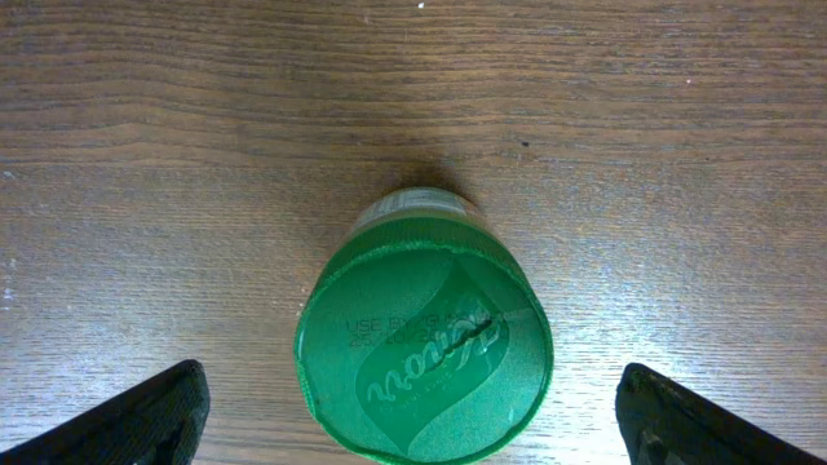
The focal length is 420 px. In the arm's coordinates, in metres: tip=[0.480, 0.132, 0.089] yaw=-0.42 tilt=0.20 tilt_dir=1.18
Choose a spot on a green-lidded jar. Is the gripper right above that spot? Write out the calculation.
Green-lidded jar: pixel (427, 354)
Going straight down, the gripper lands at: (409, 355)
Error right in the image ≈ 0.004 m
Error up in the image ≈ 0.001 m
Image right, in the arm's axes = (cos(yaw), sin(yaw)) = (cos(-0.42), sin(-0.42)) = (0.913, -0.408)
Image up, in the arm's axes = (-sin(yaw), cos(yaw)) = (0.408, 0.913)
Move = error right × image right + error up × image up = 0.004 × (0.913, -0.408) + 0.001 × (0.408, 0.913) = (0.004, -0.001) m
New position = tip + move = (0.480, 0.132) + (0.004, -0.001) = (0.484, 0.131) m
Length of the move = √(0.004² + (-0.001)²) = 0.004 m
Lined up (within 0.02 m)? 0.004 < 0.02, so yes
